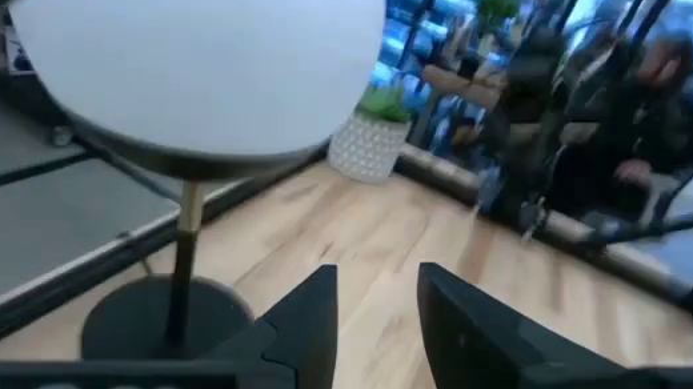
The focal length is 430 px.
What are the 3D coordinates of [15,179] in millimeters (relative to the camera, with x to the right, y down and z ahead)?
(-1453, -67, 1861)

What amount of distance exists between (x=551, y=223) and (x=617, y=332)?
0.904 feet

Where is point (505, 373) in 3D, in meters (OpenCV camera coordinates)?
(0.024, 0.027, 0.063)

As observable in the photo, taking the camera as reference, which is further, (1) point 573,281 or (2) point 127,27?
(1) point 573,281

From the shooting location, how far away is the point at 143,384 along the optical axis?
3.5cm

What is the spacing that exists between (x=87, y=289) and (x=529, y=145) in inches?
22.02

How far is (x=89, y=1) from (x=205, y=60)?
0.190 feet

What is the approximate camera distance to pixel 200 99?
0.755 ft

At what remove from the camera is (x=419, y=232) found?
748 millimetres

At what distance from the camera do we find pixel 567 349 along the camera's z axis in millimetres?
64

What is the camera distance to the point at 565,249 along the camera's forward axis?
858mm

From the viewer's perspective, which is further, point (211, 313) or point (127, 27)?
point (211, 313)

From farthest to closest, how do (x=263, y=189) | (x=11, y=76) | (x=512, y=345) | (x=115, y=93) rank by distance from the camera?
(x=11, y=76), (x=263, y=189), (x=115, y=93), (x=512, y=345)

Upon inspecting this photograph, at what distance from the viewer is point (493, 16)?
2.321 metres

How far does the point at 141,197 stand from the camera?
2045mm

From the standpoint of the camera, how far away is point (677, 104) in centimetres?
196.2

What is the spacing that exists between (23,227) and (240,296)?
161.5 centimetres

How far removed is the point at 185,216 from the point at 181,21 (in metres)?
0.143

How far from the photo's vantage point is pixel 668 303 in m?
0.816

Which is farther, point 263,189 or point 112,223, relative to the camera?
point 112,223

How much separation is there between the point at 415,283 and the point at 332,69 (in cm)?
41.9

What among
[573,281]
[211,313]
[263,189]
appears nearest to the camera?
[211,313]

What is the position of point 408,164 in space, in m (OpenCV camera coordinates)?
(0.136, -0.066, 0.958)
